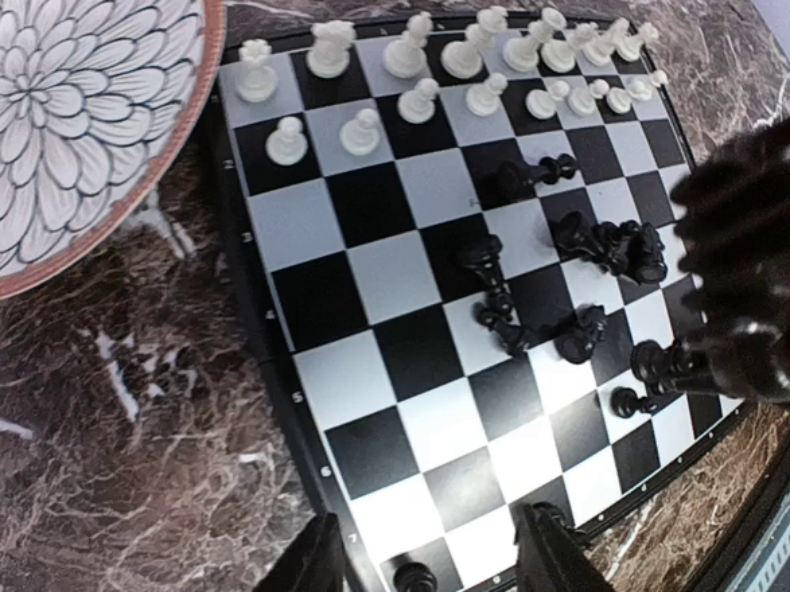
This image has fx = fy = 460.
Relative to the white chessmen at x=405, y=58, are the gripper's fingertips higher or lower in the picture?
Lower

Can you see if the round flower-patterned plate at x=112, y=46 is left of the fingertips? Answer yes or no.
Yes

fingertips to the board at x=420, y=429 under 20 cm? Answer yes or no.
Yes

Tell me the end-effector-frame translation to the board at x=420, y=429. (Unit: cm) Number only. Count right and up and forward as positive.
[-0.2, -3.9, +8.1]

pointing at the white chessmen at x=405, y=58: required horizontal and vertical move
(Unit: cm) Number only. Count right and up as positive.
[-0.9, +10.4]

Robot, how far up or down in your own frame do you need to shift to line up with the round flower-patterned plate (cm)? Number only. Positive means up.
+12.5

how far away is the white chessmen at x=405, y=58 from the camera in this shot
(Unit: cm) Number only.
18.9

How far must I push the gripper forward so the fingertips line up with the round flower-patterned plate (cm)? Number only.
13.4

